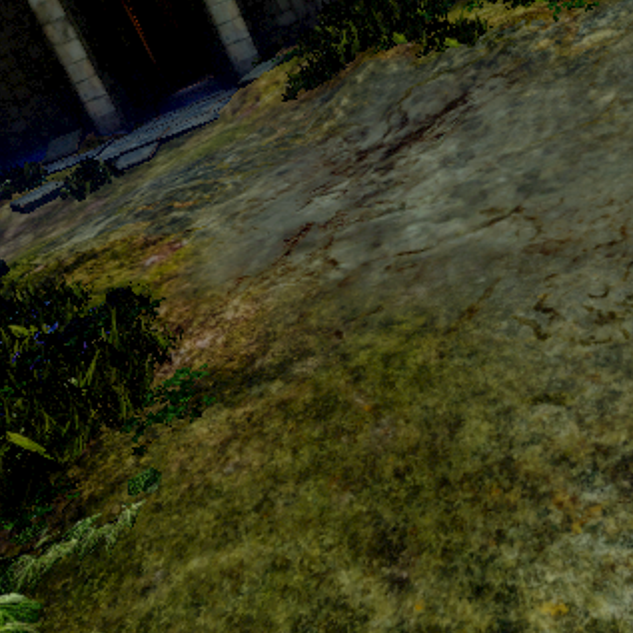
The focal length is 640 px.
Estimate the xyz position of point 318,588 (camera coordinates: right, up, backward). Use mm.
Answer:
(22, -1005, -2467)

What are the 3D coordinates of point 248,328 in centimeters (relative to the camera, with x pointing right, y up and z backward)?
(-42, -6, -420)

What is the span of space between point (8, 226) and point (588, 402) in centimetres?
1072

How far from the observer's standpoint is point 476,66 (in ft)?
22.0

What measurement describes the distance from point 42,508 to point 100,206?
7.52 metres

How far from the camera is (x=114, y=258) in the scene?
663cm

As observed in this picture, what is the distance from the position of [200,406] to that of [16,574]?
3.62ft

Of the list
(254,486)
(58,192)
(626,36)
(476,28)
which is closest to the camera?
(254,486)

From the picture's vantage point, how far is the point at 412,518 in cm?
254

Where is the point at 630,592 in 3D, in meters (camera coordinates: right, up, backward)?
(0.99, -0.87, -1.97)

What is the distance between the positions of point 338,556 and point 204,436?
3.76ft

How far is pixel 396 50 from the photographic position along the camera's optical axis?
26.5 feet

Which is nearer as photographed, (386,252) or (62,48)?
(386,252)

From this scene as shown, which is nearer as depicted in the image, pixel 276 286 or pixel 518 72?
pixel 276 286

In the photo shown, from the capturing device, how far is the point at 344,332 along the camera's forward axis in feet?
12.1

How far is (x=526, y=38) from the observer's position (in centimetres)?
657

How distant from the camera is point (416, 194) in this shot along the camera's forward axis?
4.92 metres

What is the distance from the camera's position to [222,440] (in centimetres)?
334

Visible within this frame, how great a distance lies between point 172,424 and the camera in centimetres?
364

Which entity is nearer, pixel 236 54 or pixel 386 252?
pixel 386 252

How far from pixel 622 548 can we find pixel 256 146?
23.5 feet

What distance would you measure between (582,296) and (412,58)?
5.68m

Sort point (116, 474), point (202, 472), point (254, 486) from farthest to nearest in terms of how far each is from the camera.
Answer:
point (116, 474) > point (202, 472) > point (254, 486)
